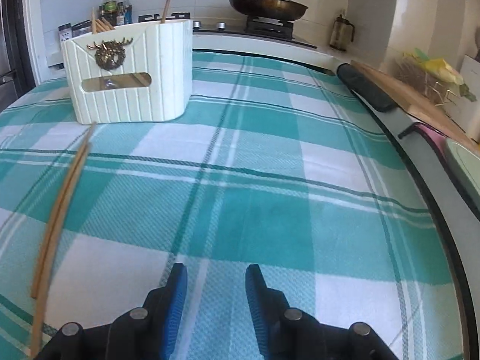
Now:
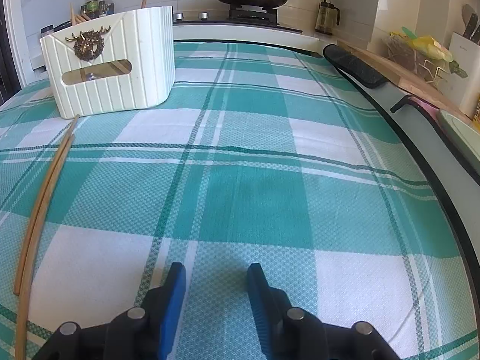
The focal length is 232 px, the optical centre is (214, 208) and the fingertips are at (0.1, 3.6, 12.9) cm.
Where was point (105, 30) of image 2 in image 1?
[127, 42]
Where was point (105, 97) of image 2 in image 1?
[123, 107]
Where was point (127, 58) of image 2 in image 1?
[148, 72]
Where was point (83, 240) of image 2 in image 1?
[100, 250]
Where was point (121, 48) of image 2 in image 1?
[142, 61]
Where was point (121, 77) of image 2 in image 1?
[140, 89]
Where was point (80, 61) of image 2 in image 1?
[100, 69]
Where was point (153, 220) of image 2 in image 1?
[169, 237]
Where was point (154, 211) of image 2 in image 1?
[170, 228]
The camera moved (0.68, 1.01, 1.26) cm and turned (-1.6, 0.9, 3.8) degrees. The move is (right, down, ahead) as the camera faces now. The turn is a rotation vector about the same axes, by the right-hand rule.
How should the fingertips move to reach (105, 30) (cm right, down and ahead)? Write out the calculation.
Match in image 1: (127, 42)
Lens distortion: too large to triangulate
Depth by eye: about 17.0 cm
Right of the camera: about -11.6 cm
Down from the camera: about -18.8 cm
From the fingertips = (right, down, depth) - fingertips = (-11.6, -18.8, 17.0) - (0.1, 3.6, 12.9) = (-11.7, -22.4, 4.1) cm
Between the fingers? no
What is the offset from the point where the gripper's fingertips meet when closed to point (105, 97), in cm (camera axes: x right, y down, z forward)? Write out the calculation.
Match in image 1: (123, 107)
Lens distortion: too large to triangulate
Depth by eye: about 23.8 cm
Right of the camera: about -13.5 cm
Down from the camera: about -13.6 cm
From the fingertips = (right, down, depth) - fingertips = (-13.5, -13.6, 23.8) - (0.1, 3.6, 12.9) = (-13.6, -17.2, 10.9) cm
Between the fingers? no
